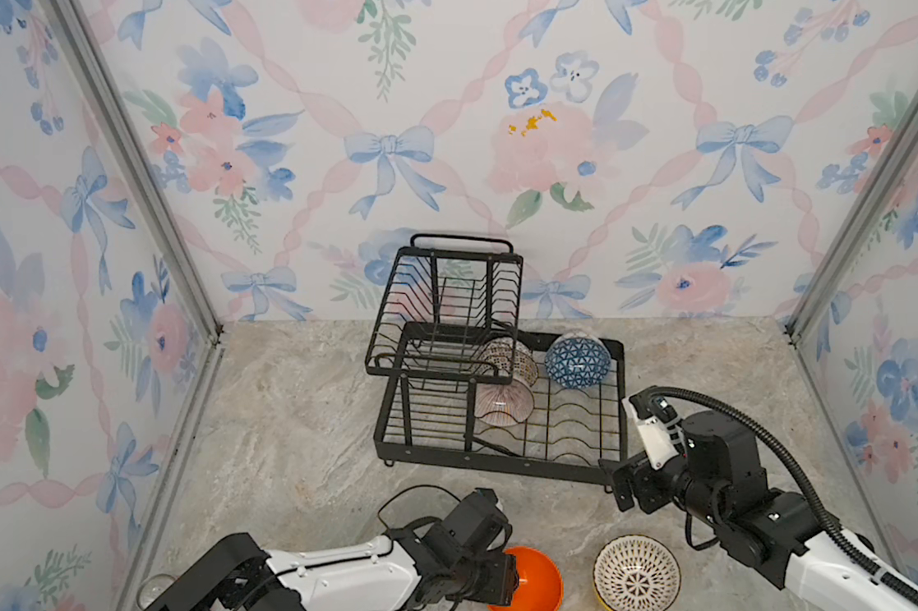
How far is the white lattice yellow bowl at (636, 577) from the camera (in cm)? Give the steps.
Physical size ≈ 12.4 cm
Endpoints: (590, 577), (683, 577)
Apparent size = 683 − 590 = 93 px
Focal length ≈ 610 px
Depth = focal length × physical size ÷ apparent size = 610 × 12.4 ÷ 93 = 81.3 cm
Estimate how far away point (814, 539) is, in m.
0.55
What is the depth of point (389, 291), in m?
0.95
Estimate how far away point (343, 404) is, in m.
1.11
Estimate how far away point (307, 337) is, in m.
1.22
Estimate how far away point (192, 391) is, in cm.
118.7
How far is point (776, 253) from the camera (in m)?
1.14
